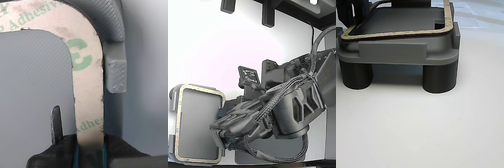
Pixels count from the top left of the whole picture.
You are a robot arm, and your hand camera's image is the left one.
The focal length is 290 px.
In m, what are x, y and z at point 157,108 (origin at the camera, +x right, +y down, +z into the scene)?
(0.048, 0.016, 0.185)

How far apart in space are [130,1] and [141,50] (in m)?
0.03

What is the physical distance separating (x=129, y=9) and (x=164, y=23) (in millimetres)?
22

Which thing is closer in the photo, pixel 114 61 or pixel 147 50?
pixel 114 61

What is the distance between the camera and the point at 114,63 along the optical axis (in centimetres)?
9.7

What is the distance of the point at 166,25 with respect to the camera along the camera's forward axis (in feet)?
0.52

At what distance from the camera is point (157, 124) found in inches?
7.48

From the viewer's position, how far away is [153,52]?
0.550 feet

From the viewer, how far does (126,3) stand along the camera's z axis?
0.16 meters

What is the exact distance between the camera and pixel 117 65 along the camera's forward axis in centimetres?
9.7

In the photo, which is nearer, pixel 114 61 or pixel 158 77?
pixel 114 61

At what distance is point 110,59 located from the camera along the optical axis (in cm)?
9.7

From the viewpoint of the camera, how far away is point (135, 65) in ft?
0.56

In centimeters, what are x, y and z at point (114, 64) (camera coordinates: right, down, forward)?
(1.0, -0.6, 9.7)

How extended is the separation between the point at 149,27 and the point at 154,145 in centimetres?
8.6

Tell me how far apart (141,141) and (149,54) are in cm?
6.6
